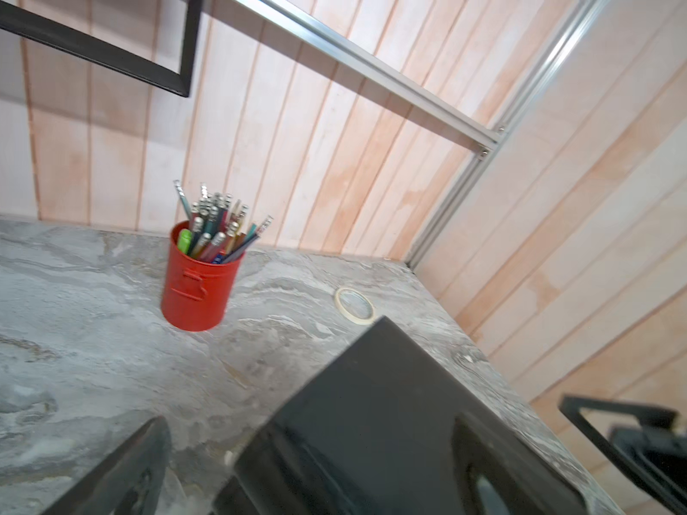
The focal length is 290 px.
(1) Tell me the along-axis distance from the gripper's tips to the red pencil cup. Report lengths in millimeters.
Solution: about 244 millimeters
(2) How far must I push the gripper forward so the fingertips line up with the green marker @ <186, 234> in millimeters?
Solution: about 245 millimeters
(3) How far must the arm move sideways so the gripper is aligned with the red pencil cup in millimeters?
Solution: 137 millimeters to the left
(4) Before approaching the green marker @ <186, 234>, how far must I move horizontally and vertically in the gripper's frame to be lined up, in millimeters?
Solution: 140 millimeters to the left, 33 millimeters down
